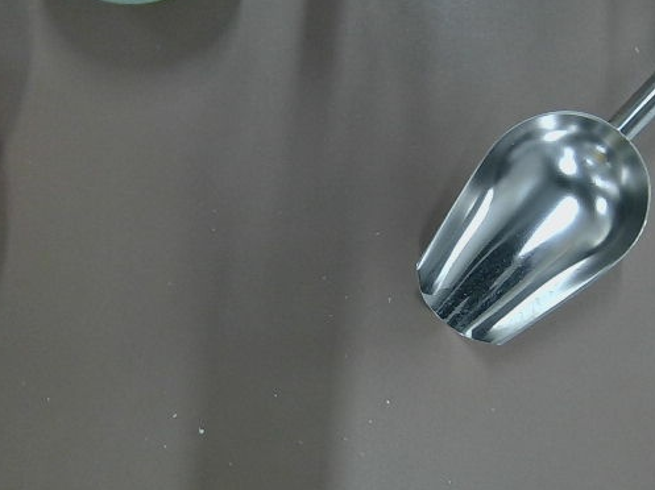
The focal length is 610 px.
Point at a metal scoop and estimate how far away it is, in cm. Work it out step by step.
Position in the image: (538, 228)
Endpoints: (534, 117), (647, 207)
Span in the image = √((647 − 534)² + (207 − 117)²) = 144 px
Physical span ≈ 8.1 cm
Distance = focal length × physical span ÷ span in the image = 610 × 8.1 ÷ 144 = 34.3 cm
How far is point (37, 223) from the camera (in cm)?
39.5
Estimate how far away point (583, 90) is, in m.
0.39
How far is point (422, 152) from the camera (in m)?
0.39
